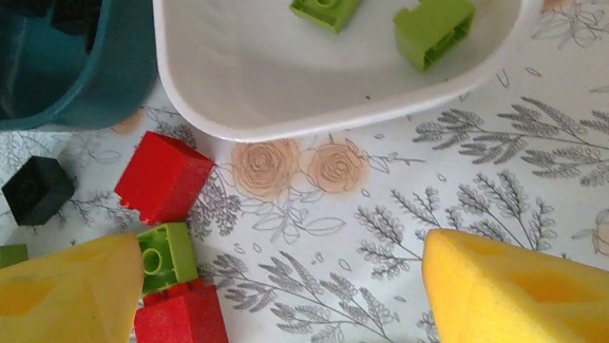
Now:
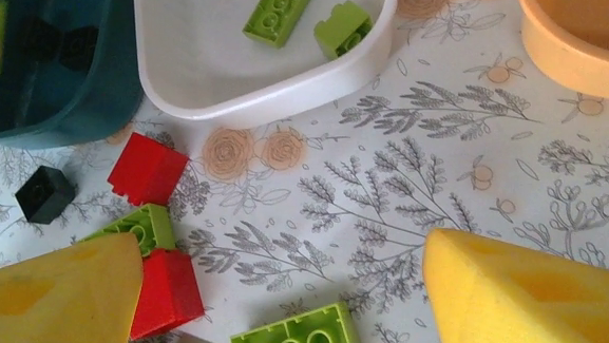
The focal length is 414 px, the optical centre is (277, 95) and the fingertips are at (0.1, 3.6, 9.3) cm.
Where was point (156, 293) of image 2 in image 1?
[174, 332]
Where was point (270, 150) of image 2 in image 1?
[320, 166]
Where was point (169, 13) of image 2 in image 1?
out of view
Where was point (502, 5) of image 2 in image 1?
out of view
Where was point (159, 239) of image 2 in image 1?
[179, 268]
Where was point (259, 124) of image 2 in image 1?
[305, 133]
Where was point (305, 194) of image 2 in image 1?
[364, 229]
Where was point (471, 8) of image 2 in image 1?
[606, 3]
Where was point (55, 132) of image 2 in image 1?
[51, 124]
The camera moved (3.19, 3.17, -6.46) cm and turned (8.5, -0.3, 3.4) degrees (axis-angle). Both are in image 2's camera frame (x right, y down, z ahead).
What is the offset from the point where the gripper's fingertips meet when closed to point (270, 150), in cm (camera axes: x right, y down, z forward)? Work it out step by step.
Same point in image 1: (320, 166)
Lens distortion: small
With the camera's turn undone = (320, 166) rotated by (-8.5, 0.3, -3.4) degrees = (330, 228)
Shift in y = 228 − 150 = 78 px
Pixels from centre = 228 − 95 = 133 px
Depth = (focal length × move down − pixels from centre × move ahead) ÷ shift = (414 × 3.17 − 133 × (-6.46)) ÷ 78 = (1312.38 − (-859.18)) ÷ 78 = 2171.56 ÷ 78 = 27.8 cm
Right of the camera = (x − centre x) × depth ÷ focal length = (270 − 277) × 27.8 ÷ 414 = -0.5 cm
Down from the camera = (y − centre y) × depth ÷ focal length = (150 − 95) × 27.8 ÷ 414 = 3.7 cm
From the fingertips = (right, down, depth) − fingertips = (-0.5, 3.7, 27.8) − (0.1, 3.6, 9.3) = (-0.6, 0.1, 18.5) cm
Would closing now pinch that exact spot? no
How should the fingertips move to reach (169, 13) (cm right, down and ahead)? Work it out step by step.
Same point in image 1: out of view, so can't triangulate
Depth ≈ 31.3 cm
Right of the camera = (x − centre x) × depth ÷ focal length = (169 − 277) × 31.3 ÷ 414 = -8.2 cm
Down from the camera = (y − centre y) × depth ÷ focal length = (13 − 95) × 31.3 ÷ 414 = -6.2 cm
From the fingertips = (right, down, depth) − fingertips = (-8.2, -6.2, 31.3) − (0.1, 3.6, 9.3) = (-8.3, -9.8, 22.0) cm
Would closing now pinch that exact spot? no
